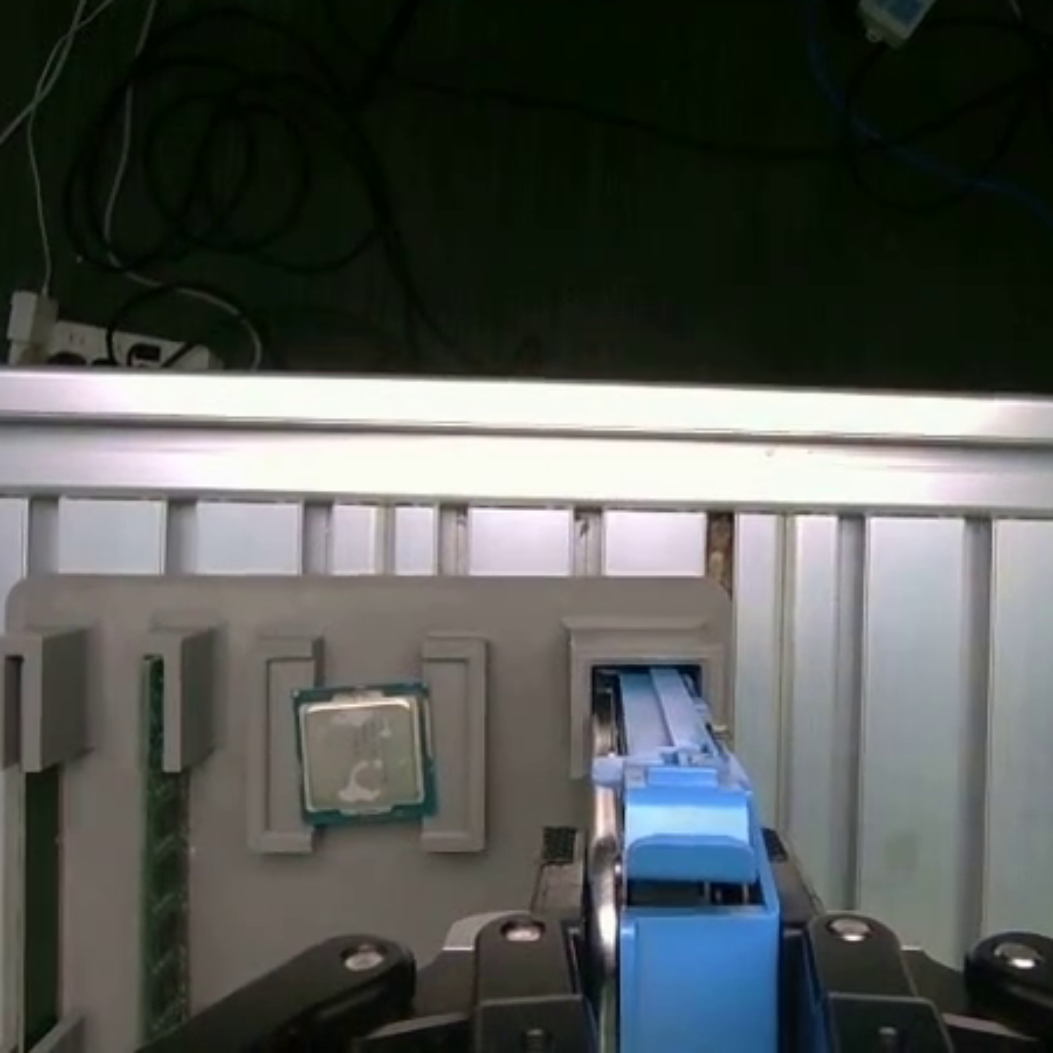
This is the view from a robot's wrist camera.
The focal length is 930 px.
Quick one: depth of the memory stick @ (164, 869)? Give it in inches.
9.8 inches
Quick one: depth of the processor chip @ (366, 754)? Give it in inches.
9.9 inches
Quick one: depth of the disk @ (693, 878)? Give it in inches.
4.9 inches
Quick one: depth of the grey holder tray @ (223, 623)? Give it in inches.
10.2 inches
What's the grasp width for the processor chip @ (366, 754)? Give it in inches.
1.4 inches
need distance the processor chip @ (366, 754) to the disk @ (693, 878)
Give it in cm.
15.1 centimetres
